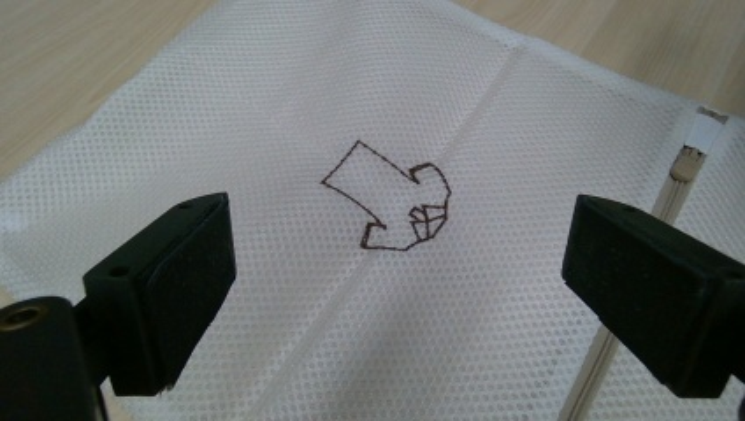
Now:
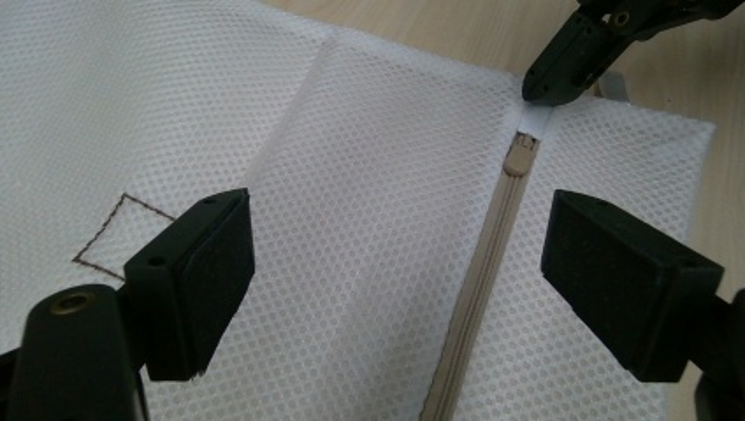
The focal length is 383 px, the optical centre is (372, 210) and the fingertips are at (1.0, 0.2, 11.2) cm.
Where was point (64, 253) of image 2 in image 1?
[311, 176]
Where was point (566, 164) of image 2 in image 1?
[730, 178]
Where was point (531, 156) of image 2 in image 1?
[697, 167]
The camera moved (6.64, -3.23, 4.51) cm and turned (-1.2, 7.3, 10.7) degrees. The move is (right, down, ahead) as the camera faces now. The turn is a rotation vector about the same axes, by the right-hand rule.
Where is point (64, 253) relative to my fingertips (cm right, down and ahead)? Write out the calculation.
In image 1: (311, 176)
Lens distortion: small
Without the rotation = (311, 176) rotated by (1.2, -7.3, -10.7) degrees = (254, 184)
Disparity in x = 254 - 64 = 190 px
Pixels from centre = 254 - 372 = -118 px
Depth = (focal length × move right - pixels from centre × move ahead) / disparity = (383 × 6.64 - (-118) × 4.51) / 190 = (2543.12 - (-532.18)) / 190 = 3075.3 / 190 = 16.2 cm
Right of the camera ≈ -13.2 cm
Down from the camera ≈ 1.8 cm
Offset = (right, down, depth) - fingertips = (-13.2, 1.8, 16.2) - (1.0, 0.2, 11.2) = (-14.2, 1.6, 5.0) cm
Between the fingers? no
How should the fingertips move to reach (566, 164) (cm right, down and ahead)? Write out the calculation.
In image 1: (730, 178)
Lens distortion: small
Without the rotation = (730, 178) rotated by (1.2, -7.3, -10.7) degrees = (638, 118)
Disparity in x = 638 - 566 = 72 px
Pixels from centre = 638 - 372 = 266 px
Depth = (focal length × move right - pixels from centre × move ahead) / disparity = (383 × 6.64 - 266 × 4.51) / 72 = (2543.12 - 1199.66) / 72 = 1343.46 / 72 = 18.7 cm
Right of the camera = (x - centre x) × depth / focal length = (566 - 372) × 18.7 / 383 = 9.5 cm
Down from the camera = (y - centre y) × depth / focal length = (164 - 210) × 18.7 / 383 = -2.2 cm
Offset = (right, down, depth) - fingertips = (9.5, -2.2, 18.7) - (1.0, 0.2, 11.2) = (8.5, -2.4, 7.5) cm
Between the fingers? no
